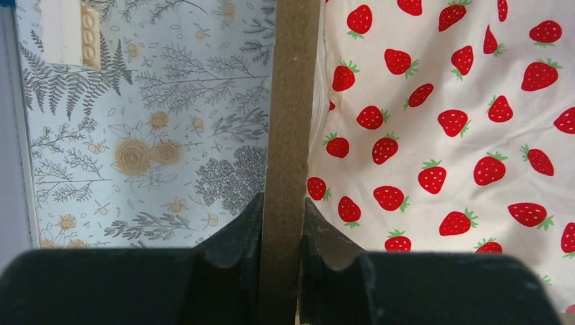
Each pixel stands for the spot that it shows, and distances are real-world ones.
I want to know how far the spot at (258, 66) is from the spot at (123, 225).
about 25.2cm

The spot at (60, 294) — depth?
about 3.0cm

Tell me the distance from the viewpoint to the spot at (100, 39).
about 32.1cm

